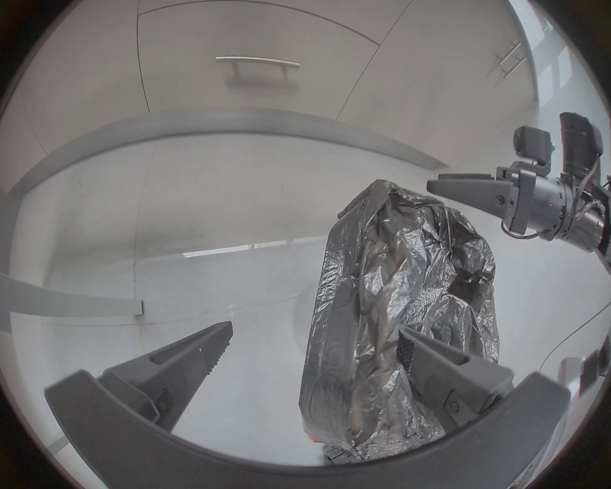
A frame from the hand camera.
closer to camera: the point at x=350, y=150 or the point at x=194, y=198?
Depth-wise, of the point at x=350, y=150 and the point at x=194, y=198, the nearer is the point at x=194, y=198.
Camera-to-point at x=256, y=392 range? In millimetres, please.
The distance between the camera and the point at x=256, y=392 comes out to 211 mm.
What's the depth to the point at x=424, y=114? In millimetres, please.
The point at x=424, y=114 has a depth from the camera of 358 mm.
camera to the point at x=195, y=242 distance pls
In millimetres, please.
The depth of the point at x=195, y=242 is 267 mm.
Depth to the point at x=404, y=135, please. In millimetres, please.
The distance between the lens and the point at x=404, y=135 is 452 mm.
In three-dimensional space, how far apart are the point at x=194, y=198 and the point at x=256, y=392? In millimetres, please.
The estimated distance from the point at x=256, y=392 to the point at x=194, y=198 is 378 mm.
How much distance lies between the point at x=404, y=135 and the point at x=424, y=114, point to point? In millimetres, please.
The vector from the point at x=404, y=135 to the point at x=424, y=114 has a length of 102 mm.
